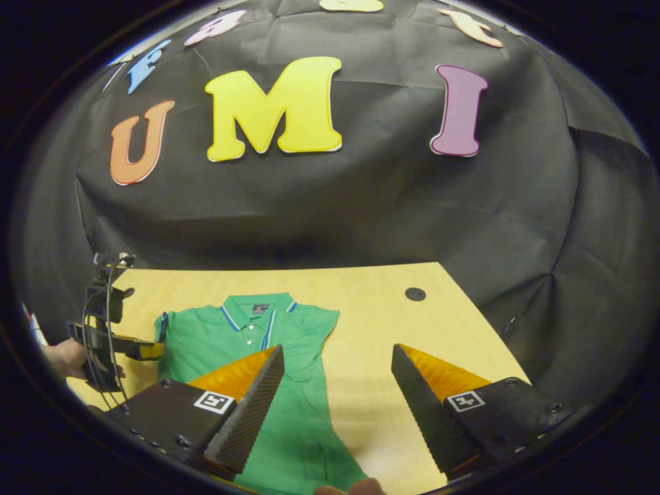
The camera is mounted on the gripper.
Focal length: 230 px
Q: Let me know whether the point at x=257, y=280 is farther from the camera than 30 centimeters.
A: Yep
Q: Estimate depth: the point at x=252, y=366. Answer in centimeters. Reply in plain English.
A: Seen from the camera, the point at x=252, y=366 lies at a depth of 10.9 centimeters.
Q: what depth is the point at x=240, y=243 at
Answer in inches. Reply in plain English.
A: The depth of the point at x=240, y=243 is 23.4 inches.
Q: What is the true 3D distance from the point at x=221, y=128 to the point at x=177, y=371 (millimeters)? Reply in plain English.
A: The actual distance between the point at x=221, y=128 and the point at x=177, y=371 is close to 610 millimeters.
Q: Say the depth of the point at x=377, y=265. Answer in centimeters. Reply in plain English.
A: The range from the camera to the point at x=377, y=265 is 63.8 centimeters.
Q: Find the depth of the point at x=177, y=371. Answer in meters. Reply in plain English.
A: The depth of the point at x=177, y=371 is 0.255 meters.
